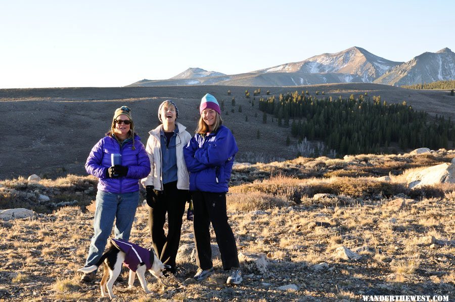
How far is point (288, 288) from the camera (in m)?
4.594
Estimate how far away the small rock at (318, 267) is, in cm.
536.3
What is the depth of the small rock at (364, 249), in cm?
618.4
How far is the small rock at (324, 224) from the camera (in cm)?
801.6
